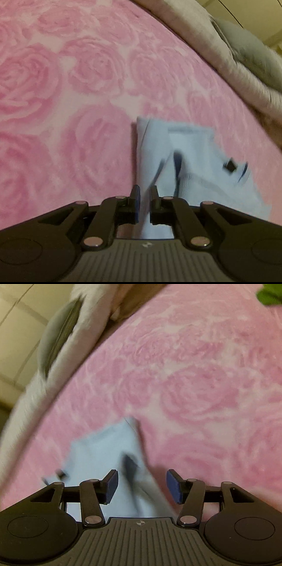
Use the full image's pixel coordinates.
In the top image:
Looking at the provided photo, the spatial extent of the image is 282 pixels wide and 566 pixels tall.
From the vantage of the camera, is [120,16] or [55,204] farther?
[120,16]

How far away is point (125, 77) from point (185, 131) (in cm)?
13.2

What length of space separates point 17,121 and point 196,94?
383 millimetres

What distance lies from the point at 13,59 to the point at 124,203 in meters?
0.206

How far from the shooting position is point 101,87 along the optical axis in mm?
238

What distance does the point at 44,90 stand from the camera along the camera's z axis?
0.589 feet

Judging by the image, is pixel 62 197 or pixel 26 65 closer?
pixel 62 197

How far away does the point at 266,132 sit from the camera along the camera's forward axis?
0.819 meters

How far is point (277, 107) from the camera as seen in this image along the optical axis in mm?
674

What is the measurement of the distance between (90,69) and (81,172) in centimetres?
15.0

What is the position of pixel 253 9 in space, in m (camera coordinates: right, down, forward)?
(1.156, -1.406, 1.268)

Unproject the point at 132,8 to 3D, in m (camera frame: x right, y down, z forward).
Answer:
(-0.026, -0.375, 0.420)

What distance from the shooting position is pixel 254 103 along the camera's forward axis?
69.6 centimetres

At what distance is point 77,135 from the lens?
0.607 ft

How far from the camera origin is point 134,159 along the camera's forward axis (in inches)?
8.60

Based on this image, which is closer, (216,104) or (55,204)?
(55,204)

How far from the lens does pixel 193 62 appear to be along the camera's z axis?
499 millimetres
